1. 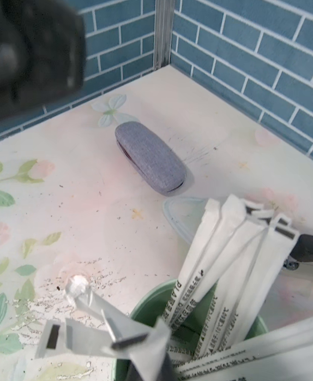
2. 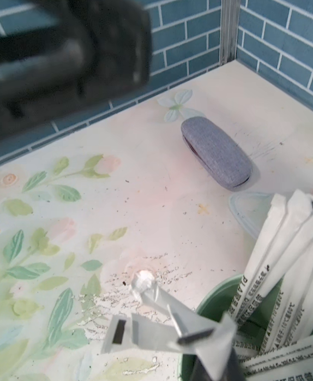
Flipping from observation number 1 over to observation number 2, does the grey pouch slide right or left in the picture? Right.
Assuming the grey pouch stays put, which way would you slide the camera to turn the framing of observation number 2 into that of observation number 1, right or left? Right.
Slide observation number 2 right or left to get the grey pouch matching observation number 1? Left.
